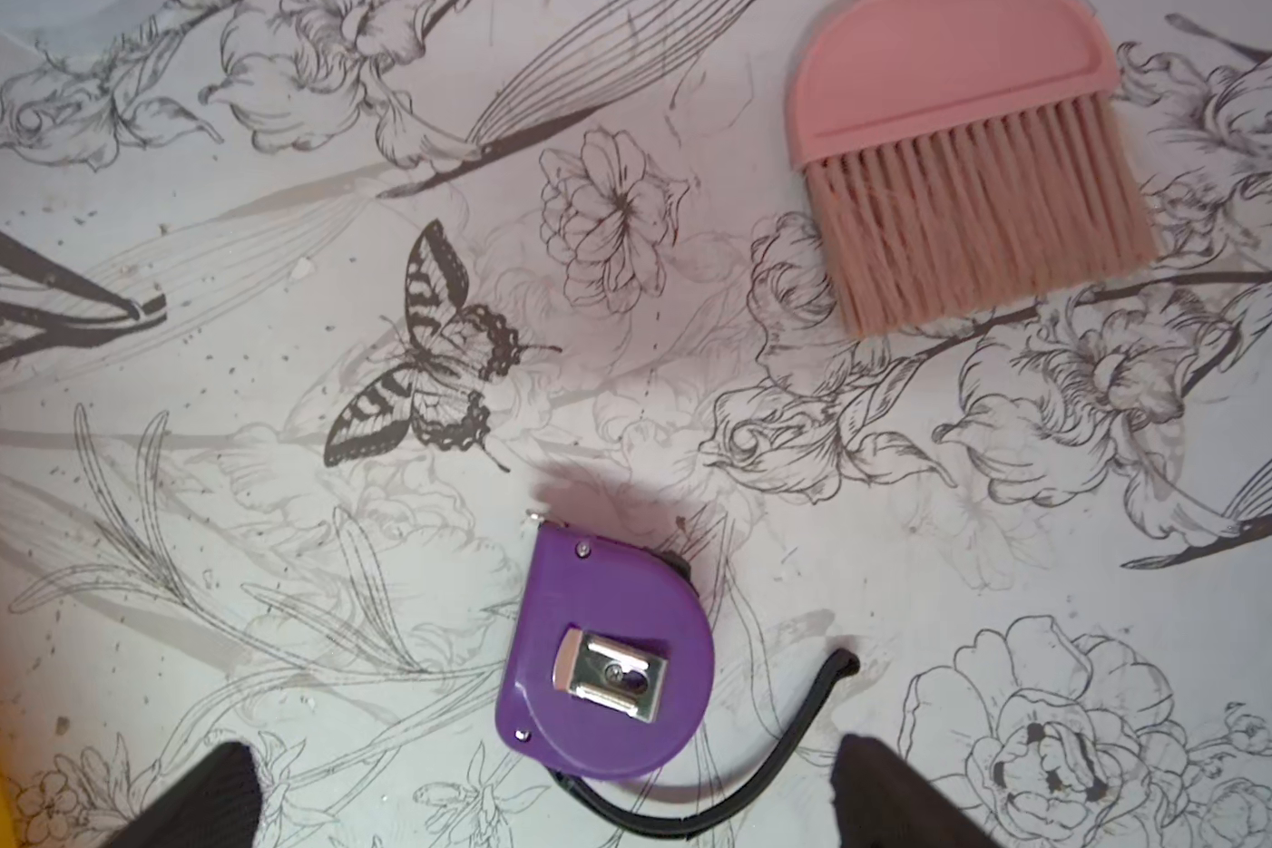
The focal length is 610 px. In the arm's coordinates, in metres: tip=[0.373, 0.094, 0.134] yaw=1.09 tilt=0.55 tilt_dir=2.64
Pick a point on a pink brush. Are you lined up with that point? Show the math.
Pink brush: at (955, 102)
Going straight down, the gripper lands at: (547, 630)
Error right in the picture ≈ 0.147 m
Error up in the picture ≈ 0.174 m
Picture right, in the arm's axes = (cos(yaw), sin(yaw)) = (cos(1.09), sin(1.09)) = (0.462, 0.887)
Picture up, in the arm's axes = (-sin(yaw), cos(yaw)) = (-0.887, 0.462)
Move = error right × picture right + error up × picture up = 0.147 × (0.462, 0.887) + 0.174 × (-0.887, 0.462) = (-0.086, 0.211) m
Goal = tip + move = (0.373, 0.094) + (-0.086, 0.211) = (0.287, 0.305) m
Length of the move = √((-0.086)² + 0.211²) = 0.228 m
Lined up (within 0.02 m)? 0.228 ≥ 0.02, so no
